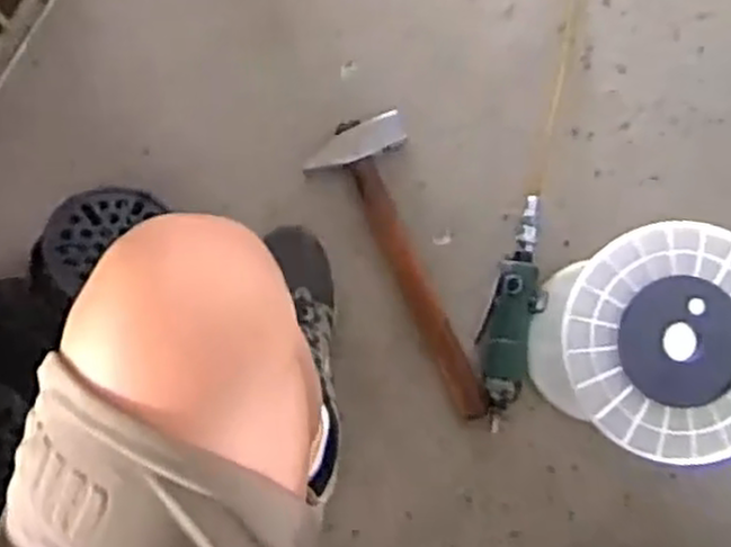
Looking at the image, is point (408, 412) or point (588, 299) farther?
point (408, 412)

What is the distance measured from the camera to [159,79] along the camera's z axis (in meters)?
0.93

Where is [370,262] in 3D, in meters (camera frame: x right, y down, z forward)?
(0.005, -0.011, 0.887)

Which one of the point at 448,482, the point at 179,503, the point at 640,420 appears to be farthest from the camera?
the point at 448,482

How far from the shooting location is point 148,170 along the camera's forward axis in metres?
0.92

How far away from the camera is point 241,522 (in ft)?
1.45

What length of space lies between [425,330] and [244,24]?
0.38 m

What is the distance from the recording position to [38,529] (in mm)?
425

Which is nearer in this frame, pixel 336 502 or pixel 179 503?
pixel 179 503

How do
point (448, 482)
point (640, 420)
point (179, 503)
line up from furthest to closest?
1. point (448, 482)
2. point (640, 420)
3. point (179, 503)

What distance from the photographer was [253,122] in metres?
0.92

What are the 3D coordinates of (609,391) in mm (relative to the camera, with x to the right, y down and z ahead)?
(194, 94, 686)

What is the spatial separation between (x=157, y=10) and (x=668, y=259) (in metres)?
0.59

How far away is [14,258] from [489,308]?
49.9 cm

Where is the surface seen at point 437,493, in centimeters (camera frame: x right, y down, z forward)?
(7.3, 22.4, 87.4)

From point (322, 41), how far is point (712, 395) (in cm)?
52.7

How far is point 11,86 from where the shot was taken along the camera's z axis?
902mm

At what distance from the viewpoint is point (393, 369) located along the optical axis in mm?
874

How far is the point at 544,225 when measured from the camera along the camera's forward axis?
90.2 centimetres

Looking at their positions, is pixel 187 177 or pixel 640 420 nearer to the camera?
pixel 640 420

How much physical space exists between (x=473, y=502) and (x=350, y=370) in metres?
0.18

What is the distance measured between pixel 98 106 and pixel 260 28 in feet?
0.63

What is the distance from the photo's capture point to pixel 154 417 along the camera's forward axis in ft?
1.31
